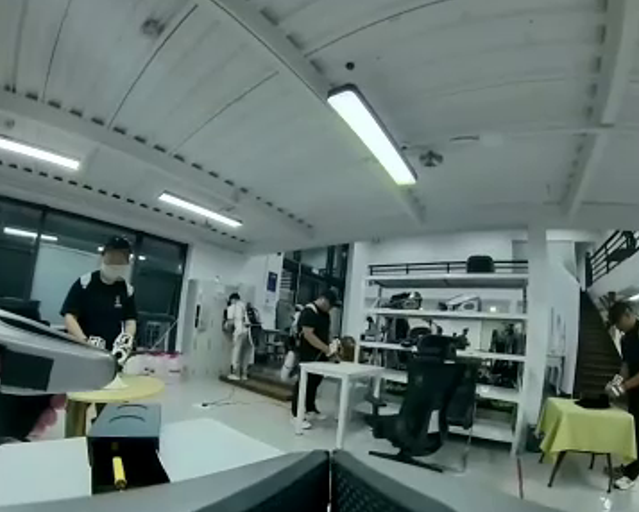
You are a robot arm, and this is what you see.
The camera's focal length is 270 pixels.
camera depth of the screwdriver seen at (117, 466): 35 centimetres.
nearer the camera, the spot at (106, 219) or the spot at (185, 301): The spot at (106, 219).
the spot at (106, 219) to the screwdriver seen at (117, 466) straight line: 494 centimetres.
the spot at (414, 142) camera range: 248 centimetres.
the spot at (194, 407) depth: 286 centimetres.
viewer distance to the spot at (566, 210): 261 centimetres.
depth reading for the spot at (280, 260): 570 centimetres.
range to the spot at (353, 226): 445 centimetres.
